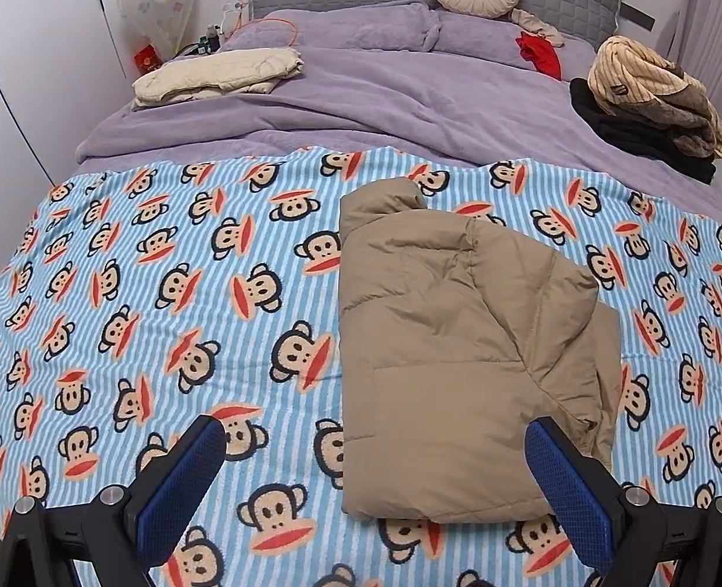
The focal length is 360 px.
Is the spot at pixel x=338, y=553 more than 20 cm from where the picture was taken?
A: Yes
B: No
=> A
Which is farther out, the spot at pixel x=544, y=162 or the spot at pixel x=512, y=19?
A: the spot at pixel x=512, y=19
B: the spot at pixel x=544, y=162
=> A
Estimate the camera's range to the spot at pixel x=406, y=525.
A: 19.2 cm
B: 31.1 cm
=> B
Find the distance between the spot at pixel x=352, y=214 and the camera.
A: 41.2 cm
B: 81.1 cm
C: 20.9 cm
=> A
Now determine: the spot at pixel x=655, y=427 or the spot at pixel x=546, y=204, which is farther from the camera?
A: the spot at pixel x=655, y=427
B: the spot at pixel x=546, y=204
=> B
Tell me the distance between the spot at pixel x=655, y=427 and the spot at pixel x=352, y=214.
A: 25.1 cm
B: 48.5 cm
=> B
